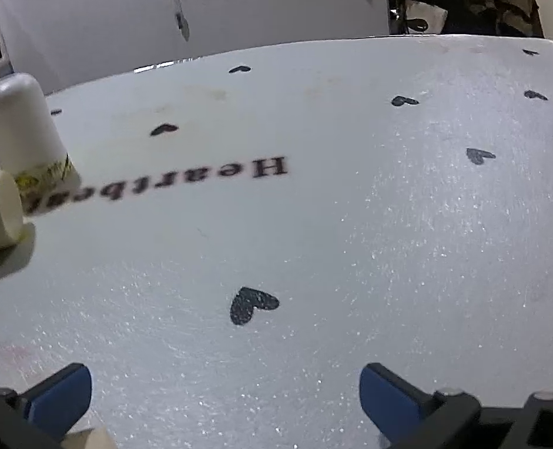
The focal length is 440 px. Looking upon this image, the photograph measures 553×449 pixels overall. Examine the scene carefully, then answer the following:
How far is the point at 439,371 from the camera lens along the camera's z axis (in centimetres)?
17.5

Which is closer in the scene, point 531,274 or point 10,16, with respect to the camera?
point 531,274

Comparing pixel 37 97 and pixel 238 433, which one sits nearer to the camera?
pixel 238 433

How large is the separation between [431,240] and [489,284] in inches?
1.77

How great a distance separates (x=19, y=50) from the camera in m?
1.10

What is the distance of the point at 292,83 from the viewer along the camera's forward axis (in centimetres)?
46.9

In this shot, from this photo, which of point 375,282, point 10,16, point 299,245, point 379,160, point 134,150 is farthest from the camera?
point 10,16

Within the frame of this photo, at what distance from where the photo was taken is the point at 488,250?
0.756ft

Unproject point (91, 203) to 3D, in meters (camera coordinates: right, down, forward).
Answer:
(-0.144, -0.019, 0.321)

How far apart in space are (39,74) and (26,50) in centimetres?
9.2

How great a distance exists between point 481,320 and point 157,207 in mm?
221

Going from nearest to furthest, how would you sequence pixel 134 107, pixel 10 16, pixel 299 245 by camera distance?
pixel 299 245, pixel 134 107, pixel 10 16

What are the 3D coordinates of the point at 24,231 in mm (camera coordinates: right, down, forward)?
(-197, 3, 302)

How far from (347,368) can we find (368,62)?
42.9 centimetres

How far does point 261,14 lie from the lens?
1.13 metres

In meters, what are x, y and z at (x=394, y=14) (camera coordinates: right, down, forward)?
(0.358, -0.619, 1.154)

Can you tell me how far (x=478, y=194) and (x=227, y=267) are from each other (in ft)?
0.57

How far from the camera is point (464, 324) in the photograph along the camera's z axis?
193mm

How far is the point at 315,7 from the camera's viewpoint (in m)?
1.12

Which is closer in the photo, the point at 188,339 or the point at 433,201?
the point at 188,339

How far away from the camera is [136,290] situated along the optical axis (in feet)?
0.78

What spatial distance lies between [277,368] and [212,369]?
3.0 cm

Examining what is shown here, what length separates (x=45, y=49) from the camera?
111.4 cm
